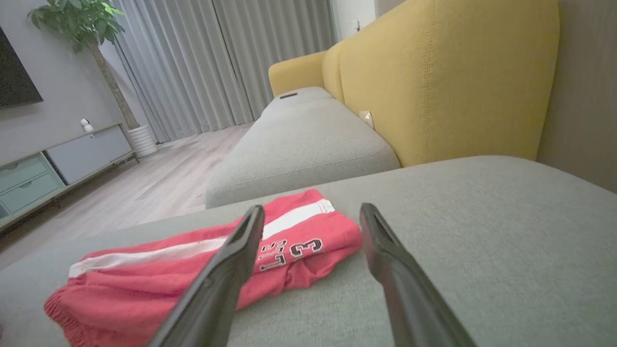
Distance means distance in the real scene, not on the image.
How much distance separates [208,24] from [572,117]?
3.80m

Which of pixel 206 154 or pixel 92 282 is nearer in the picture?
pixel 92 282

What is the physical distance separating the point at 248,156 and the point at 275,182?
163 millimetres

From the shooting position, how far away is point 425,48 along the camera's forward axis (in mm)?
472

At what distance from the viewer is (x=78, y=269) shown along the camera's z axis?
0.826 feet

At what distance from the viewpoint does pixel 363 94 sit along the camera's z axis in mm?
983

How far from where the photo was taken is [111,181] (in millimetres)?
2340

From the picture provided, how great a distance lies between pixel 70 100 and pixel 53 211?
130.1 centimetres

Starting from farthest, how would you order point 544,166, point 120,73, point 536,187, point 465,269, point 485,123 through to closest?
point 120,73, point 485,123, point 544,166, point 536,187, point 465,269

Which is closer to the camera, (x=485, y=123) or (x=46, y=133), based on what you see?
(x=485, y=123)

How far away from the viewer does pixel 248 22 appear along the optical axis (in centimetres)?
308.3

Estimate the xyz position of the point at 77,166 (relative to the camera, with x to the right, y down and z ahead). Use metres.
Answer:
(-2.027, -0.227, 2.015)

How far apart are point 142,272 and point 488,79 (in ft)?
2.16

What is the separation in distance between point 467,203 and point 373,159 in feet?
1.17

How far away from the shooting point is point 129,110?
2.92 metres

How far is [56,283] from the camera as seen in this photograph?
0.33 m

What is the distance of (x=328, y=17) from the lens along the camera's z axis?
3.09 meters

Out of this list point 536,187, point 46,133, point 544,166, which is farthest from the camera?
point 46,133

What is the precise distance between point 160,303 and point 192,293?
0.18 m

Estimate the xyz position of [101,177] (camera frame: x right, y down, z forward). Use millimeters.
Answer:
(-2314, -175, 2595)

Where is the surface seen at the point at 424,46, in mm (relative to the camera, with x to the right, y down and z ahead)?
(234, -295, 473)

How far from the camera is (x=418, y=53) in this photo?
48.9 cm

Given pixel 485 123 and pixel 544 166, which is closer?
pixel 544 166
